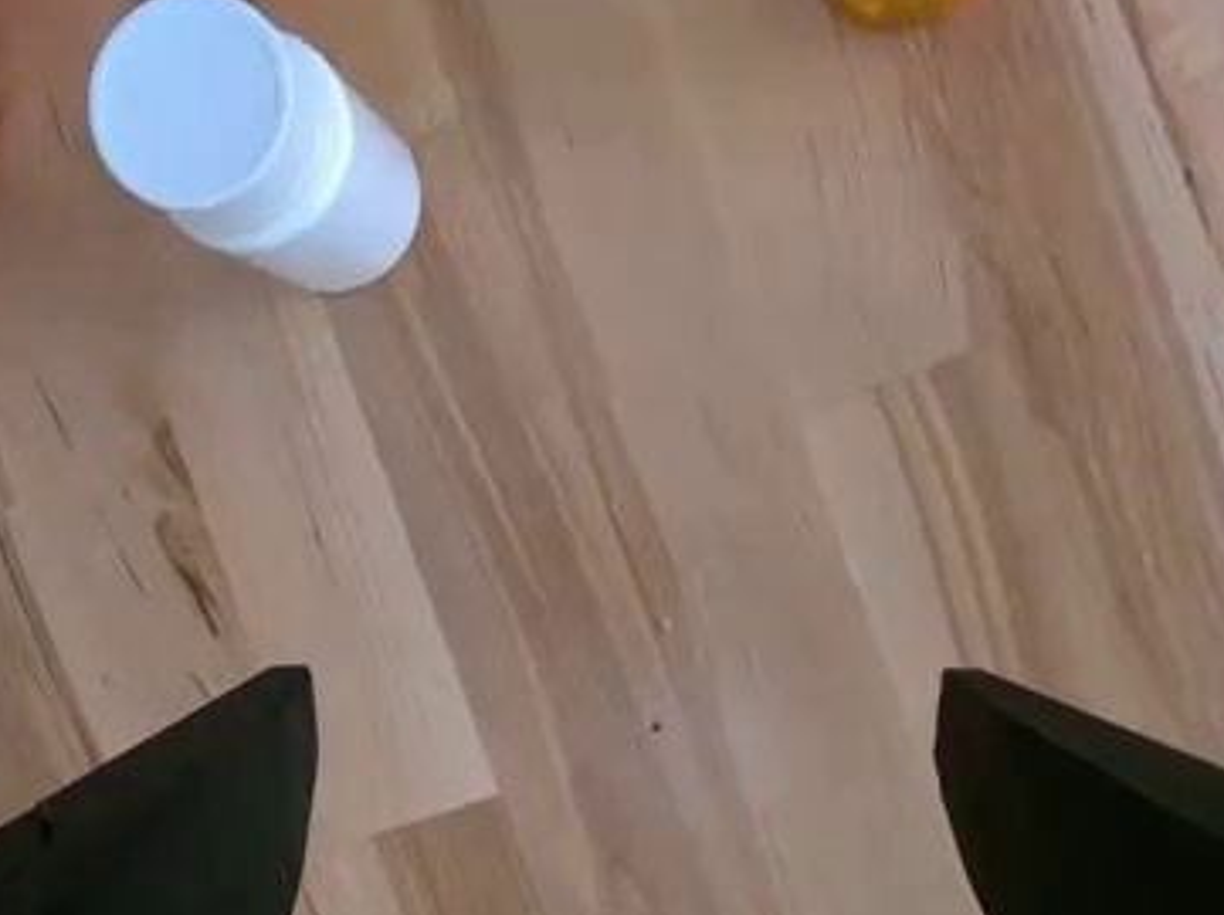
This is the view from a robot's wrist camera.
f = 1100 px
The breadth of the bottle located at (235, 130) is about 3.6 centimetres.
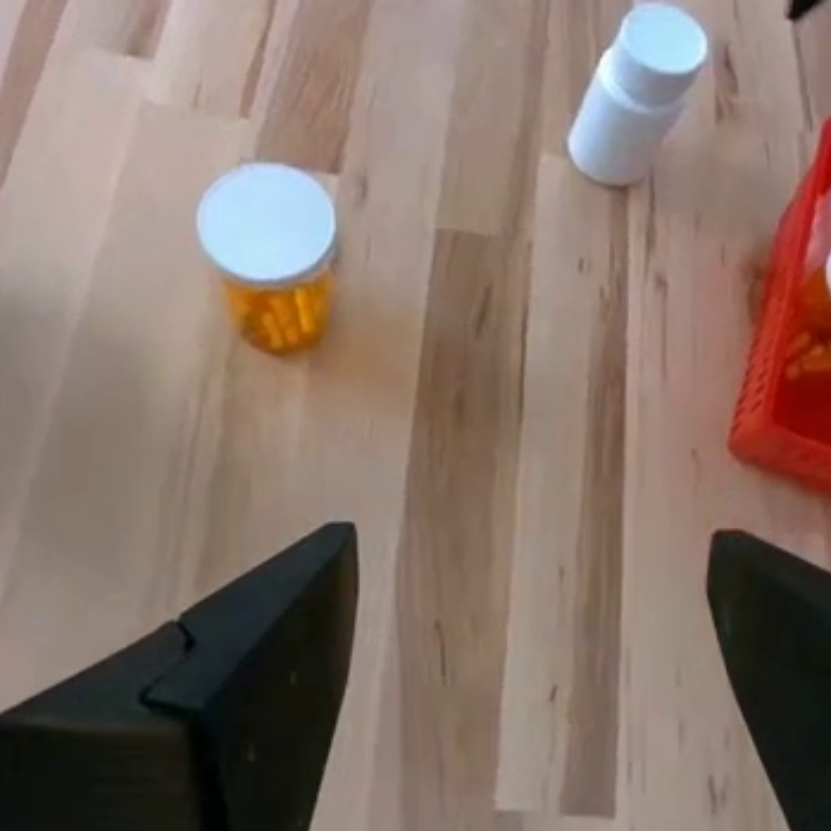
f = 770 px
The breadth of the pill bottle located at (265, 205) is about 3.8 centimetres.
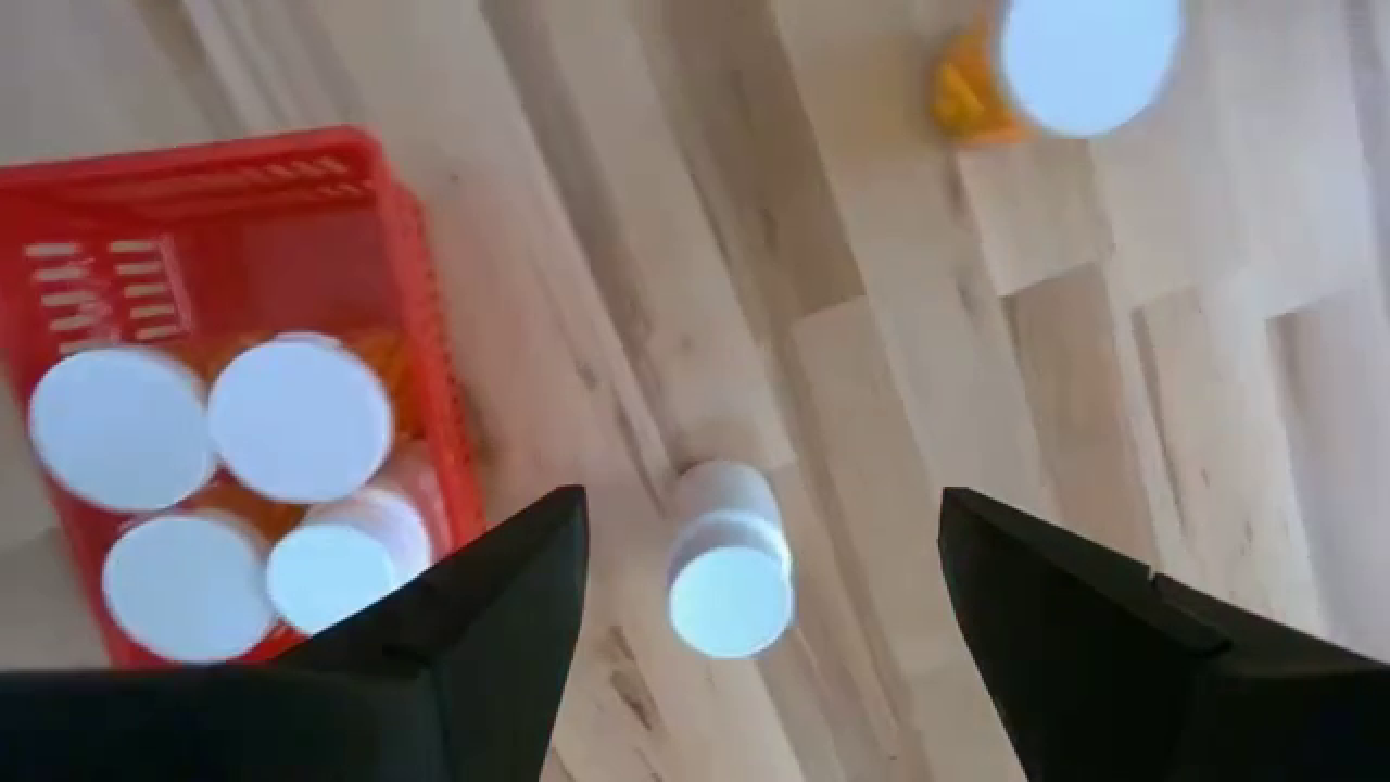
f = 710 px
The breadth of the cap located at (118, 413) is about 4.5 centimetres.
